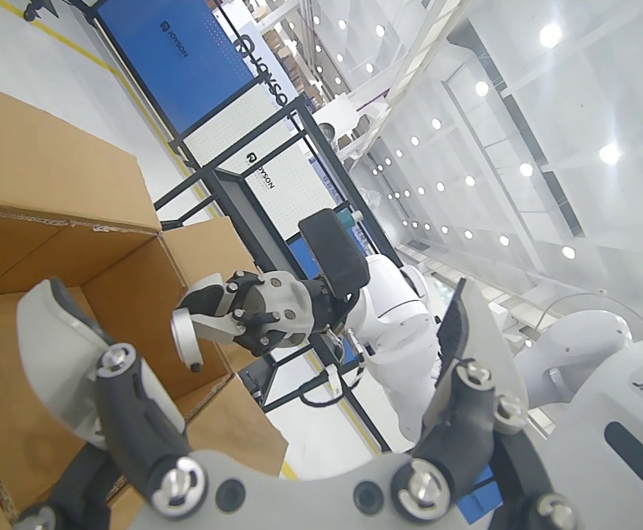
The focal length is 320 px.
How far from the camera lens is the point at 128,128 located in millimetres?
2317

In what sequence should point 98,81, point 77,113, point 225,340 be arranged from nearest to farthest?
point 225,340, point 77,113, point 98,81

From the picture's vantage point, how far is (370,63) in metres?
5.627

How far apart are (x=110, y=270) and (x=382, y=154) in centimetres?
626.2

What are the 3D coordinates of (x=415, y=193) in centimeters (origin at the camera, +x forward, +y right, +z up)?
(624.8, 179.3, 135.2)

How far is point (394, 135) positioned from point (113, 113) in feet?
16.124

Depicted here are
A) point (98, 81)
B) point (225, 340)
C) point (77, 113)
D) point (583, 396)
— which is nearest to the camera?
point (225, 340)

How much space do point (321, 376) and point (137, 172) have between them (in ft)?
2.722

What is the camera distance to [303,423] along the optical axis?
2270 millimetres

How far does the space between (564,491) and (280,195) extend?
2.917m

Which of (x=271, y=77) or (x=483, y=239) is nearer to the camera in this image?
(x=271, y=77)

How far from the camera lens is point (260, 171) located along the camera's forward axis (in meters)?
3.003

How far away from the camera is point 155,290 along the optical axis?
1.459ft

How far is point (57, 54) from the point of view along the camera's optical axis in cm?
192.2

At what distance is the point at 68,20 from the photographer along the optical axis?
233.7 centimetres

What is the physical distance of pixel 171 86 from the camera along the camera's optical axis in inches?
112.22

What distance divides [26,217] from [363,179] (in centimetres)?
628.3

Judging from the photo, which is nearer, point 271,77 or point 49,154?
point 49,154

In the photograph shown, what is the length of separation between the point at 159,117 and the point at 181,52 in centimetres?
61.4

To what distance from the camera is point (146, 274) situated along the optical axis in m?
0.445

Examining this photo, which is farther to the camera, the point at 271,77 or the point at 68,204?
the point at 271,77

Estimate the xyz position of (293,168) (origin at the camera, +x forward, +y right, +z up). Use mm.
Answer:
(2979, -255, 887)

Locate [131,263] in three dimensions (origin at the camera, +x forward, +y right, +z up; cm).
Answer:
(44.7, -27.3, 0.2)
